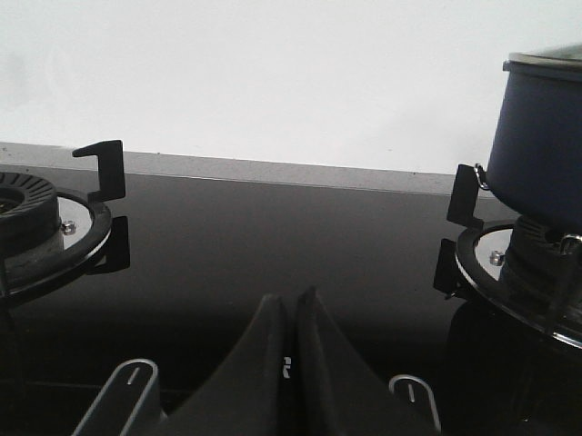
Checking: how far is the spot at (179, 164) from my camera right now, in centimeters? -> 53.1 cm
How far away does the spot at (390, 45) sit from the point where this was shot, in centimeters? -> 50.9 cm
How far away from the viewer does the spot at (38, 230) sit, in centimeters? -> 30.4 cm
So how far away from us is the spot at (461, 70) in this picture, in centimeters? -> 51.7 cm
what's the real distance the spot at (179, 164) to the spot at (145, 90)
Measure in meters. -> 0.098 m
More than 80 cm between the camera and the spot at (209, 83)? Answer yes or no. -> no
